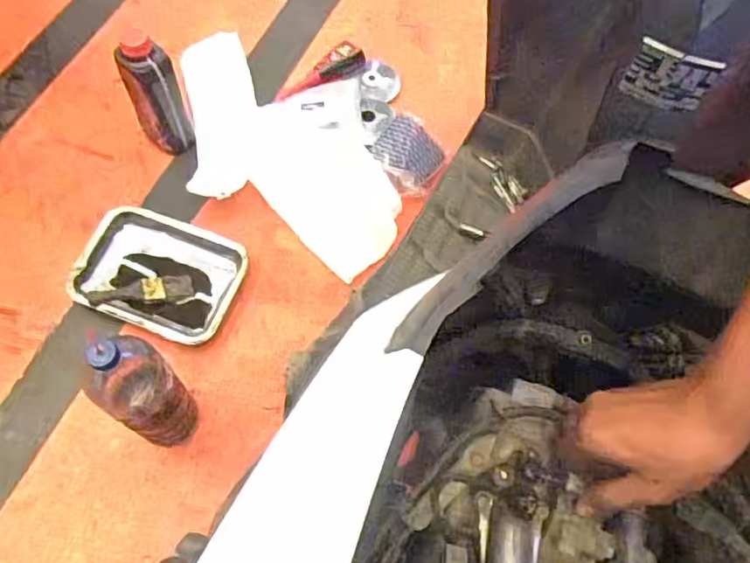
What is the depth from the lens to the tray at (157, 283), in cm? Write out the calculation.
Opposite edges: (85, 246), (231, 305)
Real size parallel to the image plane ~ 26.1 cm
Size in pixels = sqrt((231 - 85)**2 + (305 - 246)**2) = 157 px
Focal length ~ 590 px
Depth = focal length * real size / size in pixels = 590 * 26.1 / 157 = 98.1 cm
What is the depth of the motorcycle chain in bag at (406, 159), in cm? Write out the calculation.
Opposite edges: (382, 127), (430, 185)
Real size parallel to the image plane ~ 13.8 cm
Size in pixels = sqrt((430 - 382)**2 + (185 - 127)**2) = 75 px
Depth = focal length * real size / size in pixels = 590 * 13.8 / 75 = 108.6 cm
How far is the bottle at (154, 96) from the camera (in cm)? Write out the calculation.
Opposite edges: (134, 42), (180, 155)
Real size parallel to the image plane ~ 21.1 cm
Size in pixels = sqrt((180 - 134)**2 + (155 - 42)**2) = 122 px
Depth = focal length * real size / size in pixels = 590 * 21.1 / 122 = 102.0 cm
